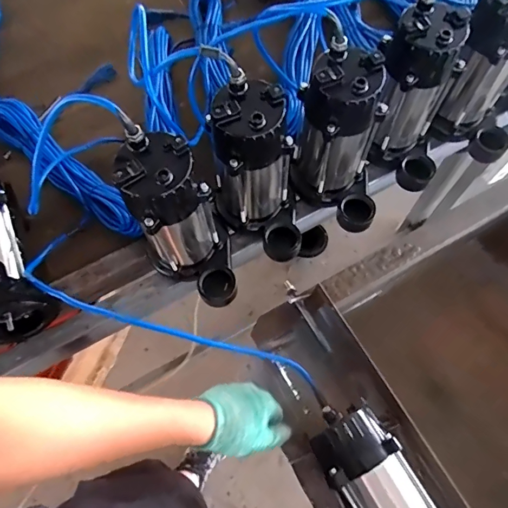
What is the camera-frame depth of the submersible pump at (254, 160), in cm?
58.3
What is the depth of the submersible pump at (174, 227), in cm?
55.6
